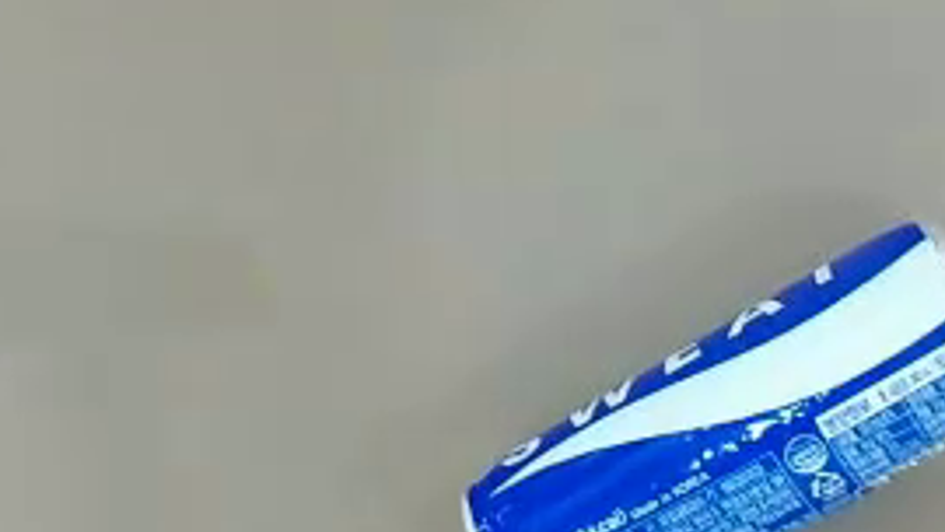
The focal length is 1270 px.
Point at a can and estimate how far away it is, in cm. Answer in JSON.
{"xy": [859, 369], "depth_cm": 25.6}
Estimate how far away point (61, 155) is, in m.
0.364
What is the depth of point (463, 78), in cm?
32.0
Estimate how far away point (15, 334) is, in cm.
37.7
